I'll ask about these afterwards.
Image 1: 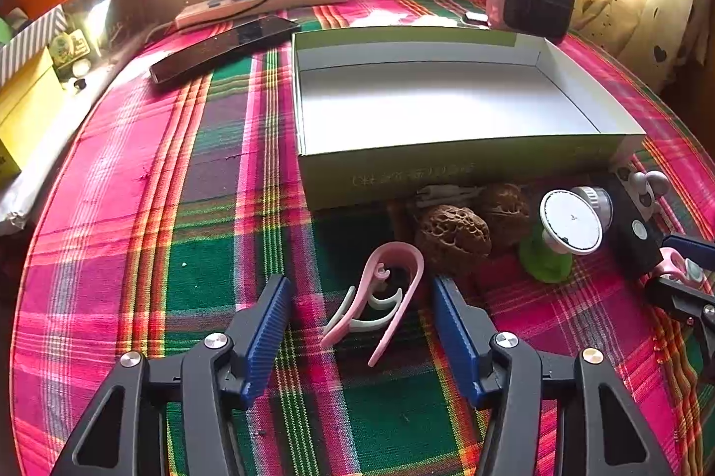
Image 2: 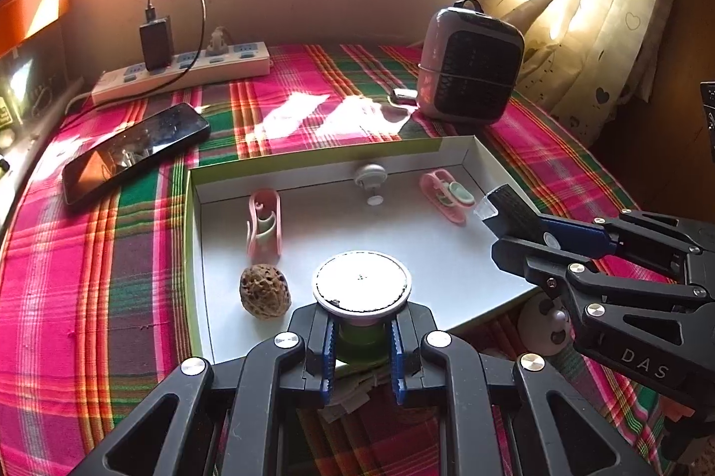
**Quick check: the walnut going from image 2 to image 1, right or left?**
right

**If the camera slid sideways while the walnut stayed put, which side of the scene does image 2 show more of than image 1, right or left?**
right

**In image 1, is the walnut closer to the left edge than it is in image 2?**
no

